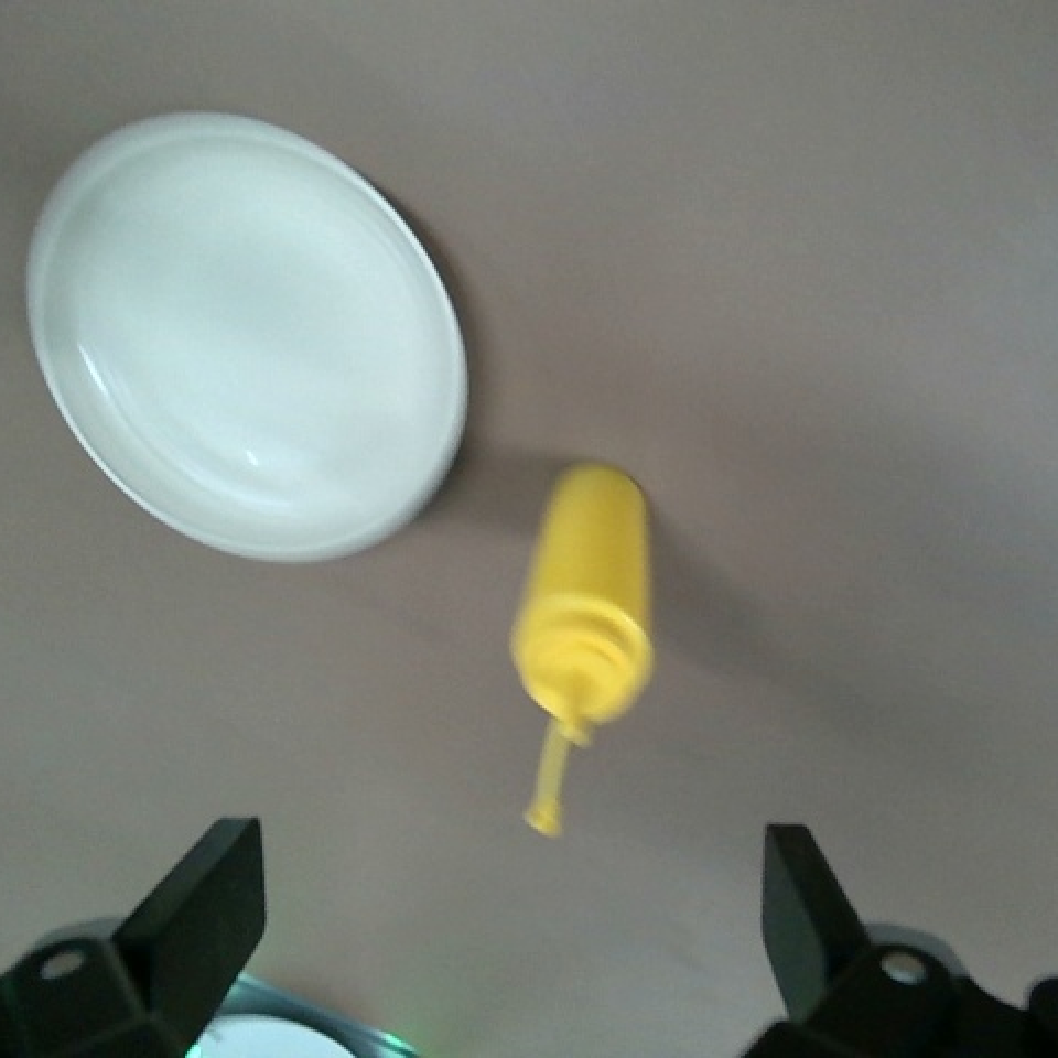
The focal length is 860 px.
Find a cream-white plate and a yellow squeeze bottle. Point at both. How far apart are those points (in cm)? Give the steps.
Cream-white plate: at (245, 331), depth ≈ 39.9 cm
Yellow squeeze bottle: at (585, 598), depth ≈ 30.6 cm
Gap across the image ≈ 19.8 cm
Depth gap = 39.9 − 30.6 = 9.3 cm
Straight-line distance = √(gap across the image² + depth gap²) = √(19.8² + 9.3²) = 21.9 cm
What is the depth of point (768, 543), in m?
0.431
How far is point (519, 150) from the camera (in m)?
0.362
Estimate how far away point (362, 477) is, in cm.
42.3
